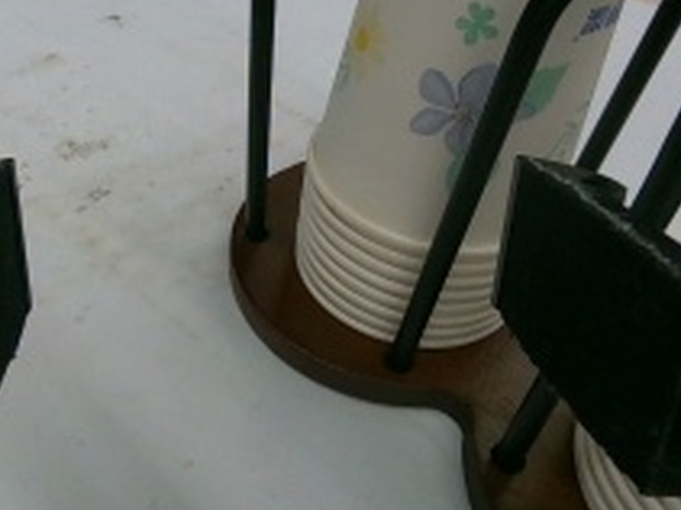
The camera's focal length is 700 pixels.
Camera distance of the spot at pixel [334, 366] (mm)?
Approximately 203 mm
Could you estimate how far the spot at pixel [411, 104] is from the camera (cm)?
Approximately 17 cm
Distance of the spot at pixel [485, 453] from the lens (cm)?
Approximately 19 cm
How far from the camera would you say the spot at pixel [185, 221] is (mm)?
Approximately 251 mm
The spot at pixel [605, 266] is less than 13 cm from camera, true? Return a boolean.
True
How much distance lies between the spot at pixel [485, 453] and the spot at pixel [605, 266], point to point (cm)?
Approximately 11 cm
